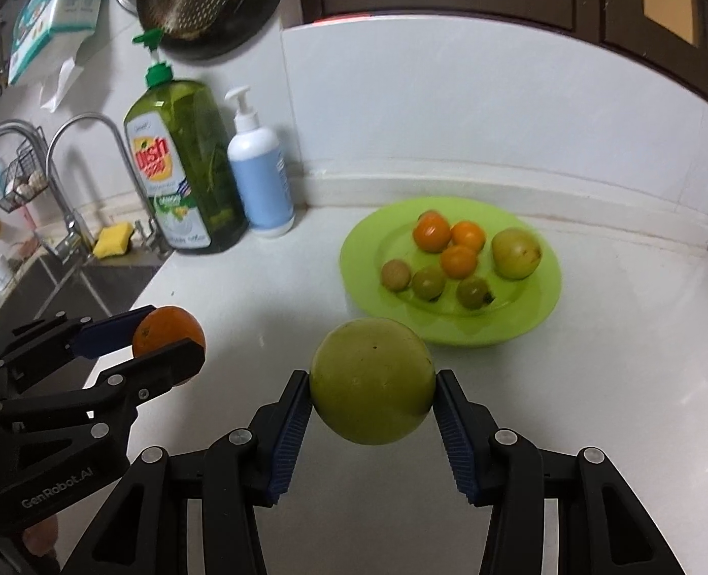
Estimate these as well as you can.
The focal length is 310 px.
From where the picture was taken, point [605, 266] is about 281 millimetres away.
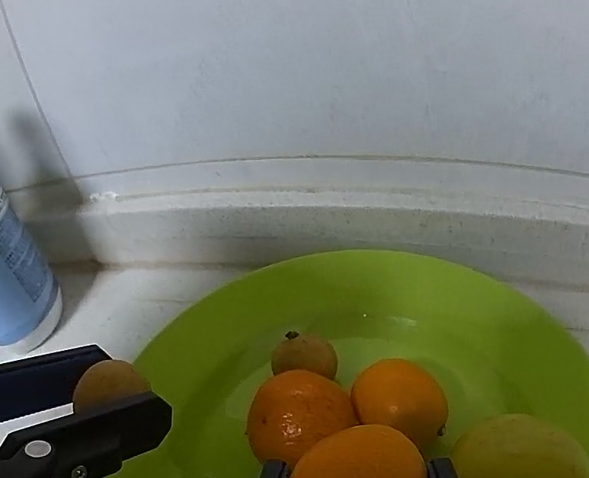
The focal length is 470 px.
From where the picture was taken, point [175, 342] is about 213 millimetres away.
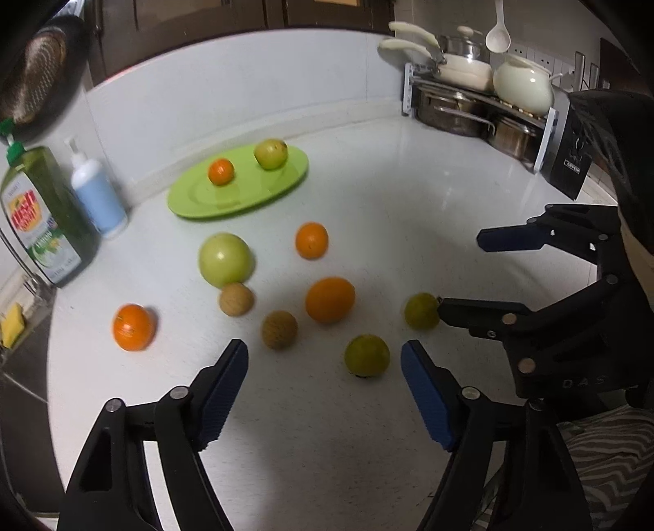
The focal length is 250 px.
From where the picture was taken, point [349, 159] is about 378 millimetres away.
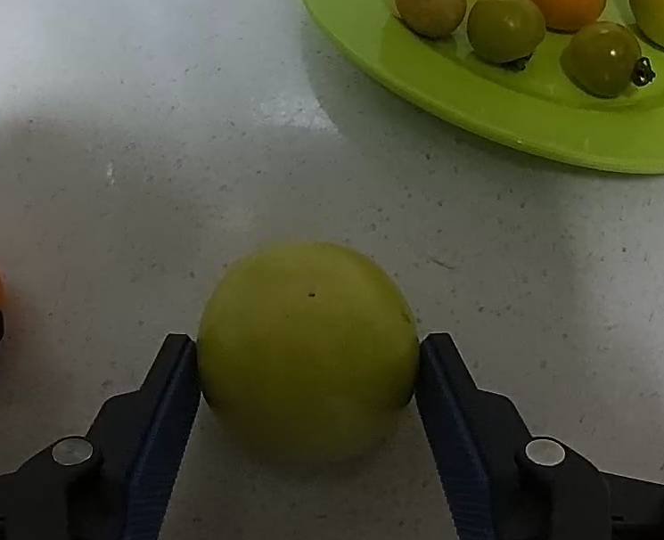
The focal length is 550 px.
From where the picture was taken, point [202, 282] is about 153 millimetres away.
